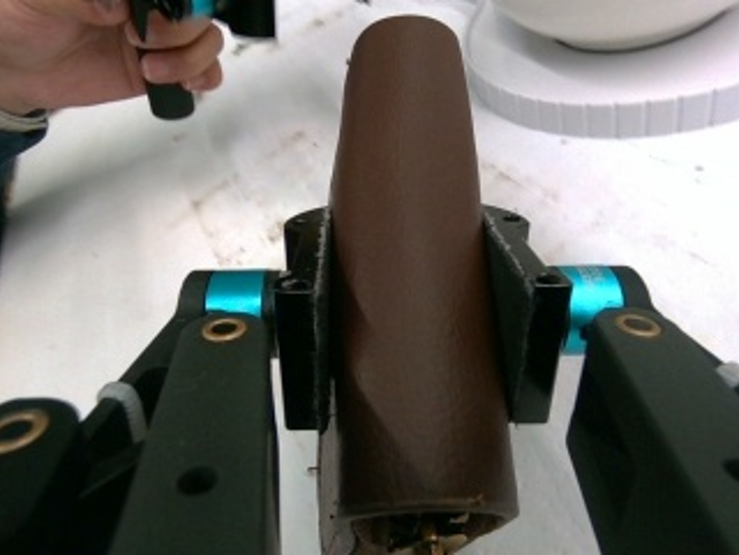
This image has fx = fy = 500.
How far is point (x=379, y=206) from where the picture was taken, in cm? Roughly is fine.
It's roughly 10 cm from the lens.
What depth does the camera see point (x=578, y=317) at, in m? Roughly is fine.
It's about 0.09 m away.
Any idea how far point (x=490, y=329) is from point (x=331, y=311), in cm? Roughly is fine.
It's about 3 cm.
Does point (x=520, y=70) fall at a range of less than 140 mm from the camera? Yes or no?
no
